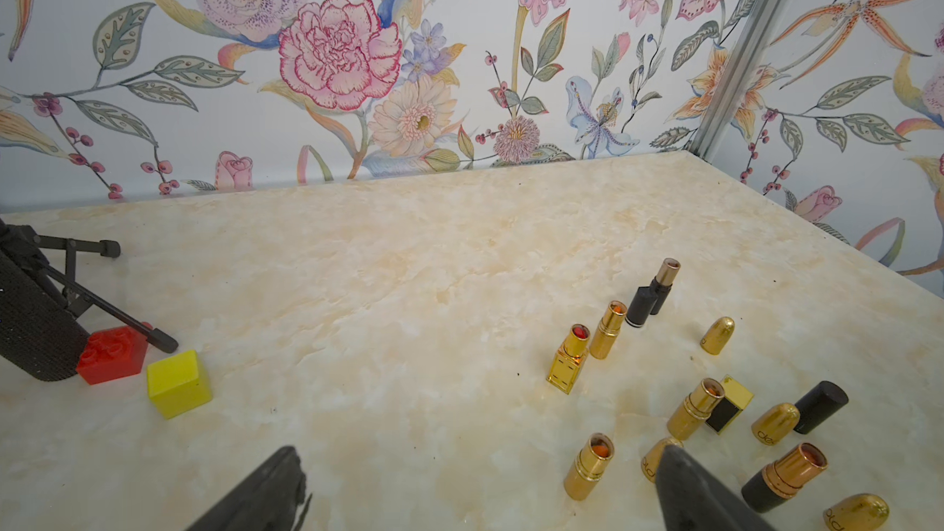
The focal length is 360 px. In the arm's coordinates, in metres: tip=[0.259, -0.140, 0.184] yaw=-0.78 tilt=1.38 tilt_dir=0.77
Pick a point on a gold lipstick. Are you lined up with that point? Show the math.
Gold lipstick: at (594, 455)
Going straight down, the gripper lands: below the picture
Error right in the picture ~ 0.084 m
Error up in the picture ~ 0.064 m
Picture right, in the arm's axes = (cos(yaw), sin(yaw)) = (cos(-0.78), sin(-0.78)) = (0.711, -0.703)
Picture up, in the arm's axes = (-sin(yaw), cos(yaw)) = (0.703, 0.711)
Move = error right * picture right + error up * picture up = 0.084 * (0.711, -0.703) + 0.064 * (0.703, 0.711) = (0.105, -0.014) m
Goal = tip + move = (0.259, -0.140) + (0.105, -0.014) = (0.364, -0.154) m
Length of the move = sqrt(0.105**2 + (-0.014)**2) = 0.106 m
Lined up (within 0.02 m)? 0.106 >= 0.02, so no
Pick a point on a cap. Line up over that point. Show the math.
Cap: at (825, 399)
Going straight down, the gripper lands: below the picture
Error right in the picture ~ 0.300 m
Error up in the picture ~ 0.126 m
Picture right, in the arm's axes = (cos(yaw), sin(yaw)) = (cos(-0.78), sin(-0.78)) = (0.711, -0.703)
Picture up, in the arm's axes = (-sin(yaw), cos(yaw)) = (0.703, 0.711)
Move = error right * picture right + error up * picture up = 0.300 * (0.711, -0.703) + 0.126 * (0.703, 0.711) = (0.302, -0.121) m
Goal = tip + move = (0.259, -0.140) + (0.302, -0.121) = (0.561, -0.261) m
Length of the move = sqrt(0.302**2 + (-0.121)**2) = 0.325 m
Lined up before the move (within 0.02 m)? 0.325 >= 0.02, so no
